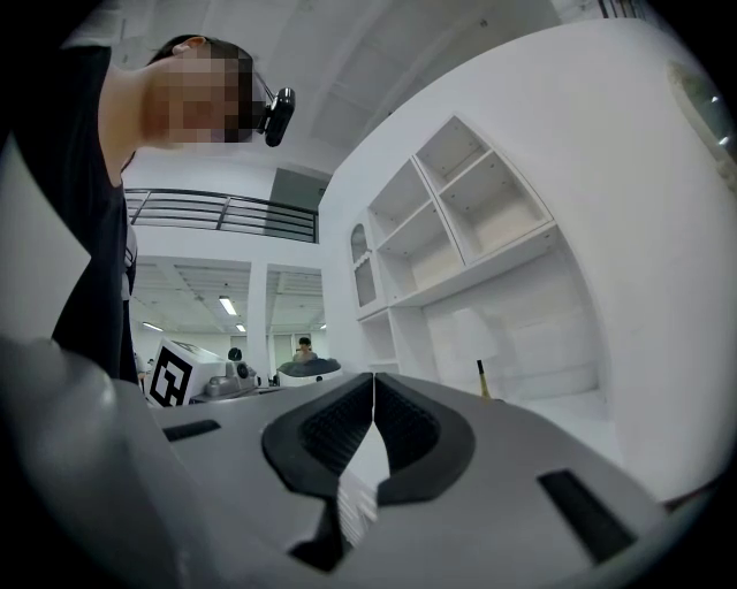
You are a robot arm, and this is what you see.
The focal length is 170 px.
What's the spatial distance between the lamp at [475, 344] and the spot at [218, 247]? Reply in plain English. It comes to 2.79 m.
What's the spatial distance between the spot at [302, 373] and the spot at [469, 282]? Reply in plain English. It comes to 1.28 m.
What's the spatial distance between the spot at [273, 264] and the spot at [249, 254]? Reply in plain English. It comes to 0.35 m.
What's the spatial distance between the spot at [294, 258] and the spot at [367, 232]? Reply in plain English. It comes to 1.76 m.
